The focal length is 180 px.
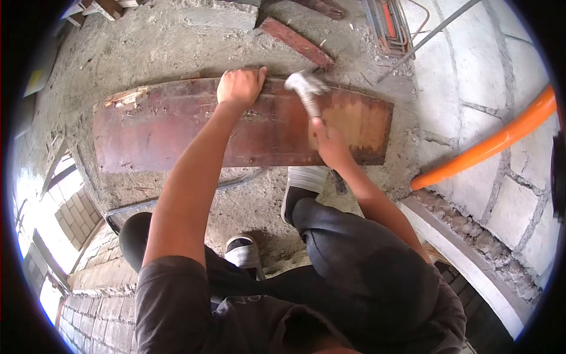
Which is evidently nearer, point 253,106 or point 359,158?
point 253,106

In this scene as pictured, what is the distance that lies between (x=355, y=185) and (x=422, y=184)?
592 millimetres

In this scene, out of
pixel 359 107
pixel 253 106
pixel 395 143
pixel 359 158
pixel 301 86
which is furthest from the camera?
pixel 395 143

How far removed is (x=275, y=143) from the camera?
450mm

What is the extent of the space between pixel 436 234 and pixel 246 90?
0.796 meters

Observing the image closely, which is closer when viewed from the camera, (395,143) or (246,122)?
(246,122)

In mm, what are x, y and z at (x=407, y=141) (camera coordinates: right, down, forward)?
(507, -154, 638)

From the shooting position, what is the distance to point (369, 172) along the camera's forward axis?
66.2 cm

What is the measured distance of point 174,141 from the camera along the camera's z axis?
38.0 cm

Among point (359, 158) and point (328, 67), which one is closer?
point (328, 67)

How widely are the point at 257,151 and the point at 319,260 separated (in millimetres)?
291

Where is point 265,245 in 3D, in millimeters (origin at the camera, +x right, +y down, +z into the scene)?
(-89, 263, 661)

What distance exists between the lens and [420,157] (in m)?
0.665

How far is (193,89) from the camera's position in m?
0.347

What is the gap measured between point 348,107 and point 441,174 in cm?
55.7

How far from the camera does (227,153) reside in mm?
423

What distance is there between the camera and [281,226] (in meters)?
0.635

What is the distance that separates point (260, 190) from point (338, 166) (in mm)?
280

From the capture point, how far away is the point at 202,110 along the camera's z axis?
0.370 meters

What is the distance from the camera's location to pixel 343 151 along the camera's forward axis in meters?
0.363

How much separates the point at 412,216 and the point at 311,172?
0.520m

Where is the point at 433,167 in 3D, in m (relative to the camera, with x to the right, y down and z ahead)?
(0.651, -0.047, 0.618)

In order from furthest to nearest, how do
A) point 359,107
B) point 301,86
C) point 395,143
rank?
1. point 395,143
2. point 359,107
3. point 301,86
